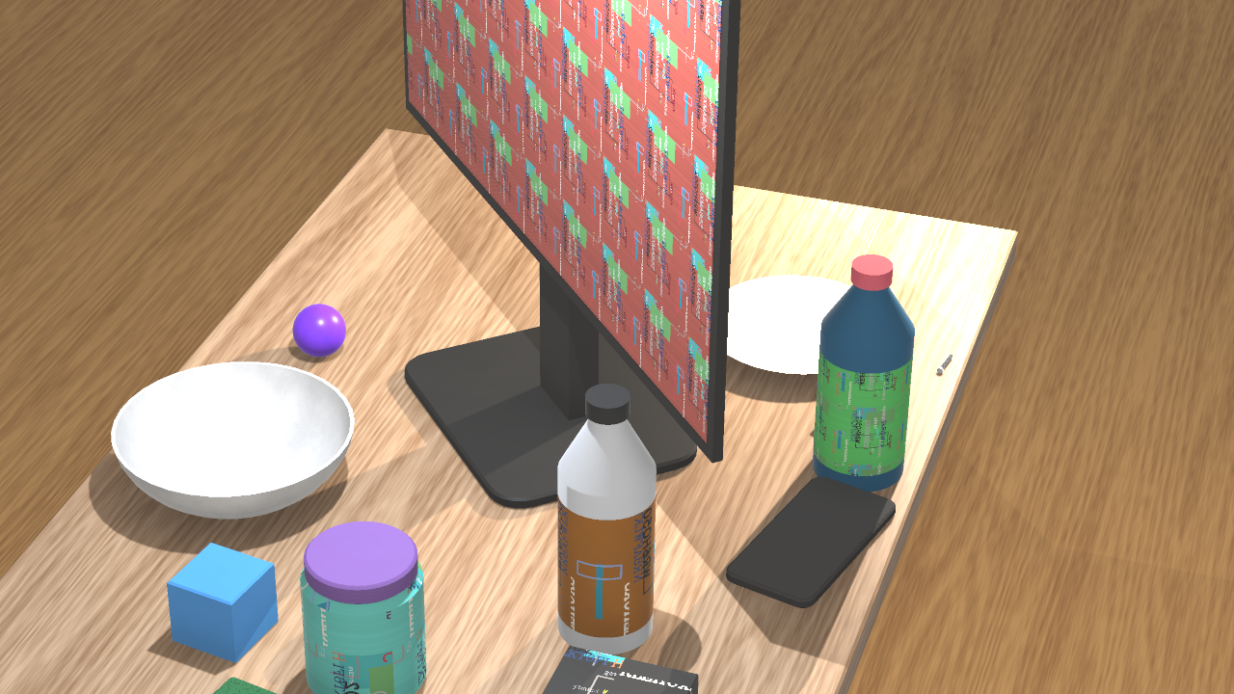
Prompt: Please report the distance between the lens and the monitor near [600, 216]. Answer in a sentence.
Response: The monitor near [600, 216] has a depth from the camera of 1.87 m.

Prompt: Could you estimate how far the ball near [319, 330] is from the camera? Answer in a sentence.
Response: From where the picture was taken, the ball near [319, 330] is about 2.11 m away.

Prompt: The bottle near [864, 382] or the spot at pixel [296, 56], which one's closer? Answer in a sentence.
Response: In the depth comparison of the spot at pixel [296, 56] and the bottle near [864, 382], the closer one is the bottle near [864, 382].

Prompt: Along the viewing direction, how far away is the phone near [811, 542]? Answer in a sentence.
Response: The phone near [811, 542] appears at a camera distance of 1.92 m.

Prompt: Please tell me whether the spot at pixel [403, 553] or the spot at pixel [6, 157] is farther from the camera. Answer in a sentence.
Response: For the spot at pixel [403, 553] versus the spot at pixel [6, 157], the deeper object is the spot at pixel [6, 157].

Prompt: Please report the distance between the lens and the spot at pixel [185, 642]. Answer in a sentence.
Response: From where the picture was taken, the spot at pixel [185, 642] is about 1.83 m away.

Prompt: So how far away from us is the spot at pixel [600, 674] in this picture? Answer in a sentence.
Response: The spot at pixel [600, 674] sits 1.77 m from the camera.

Prompt: Would the spot at pixel [556, 439] be more than 0.9 m from the camera in this shot? Return a boolean.
Response: true

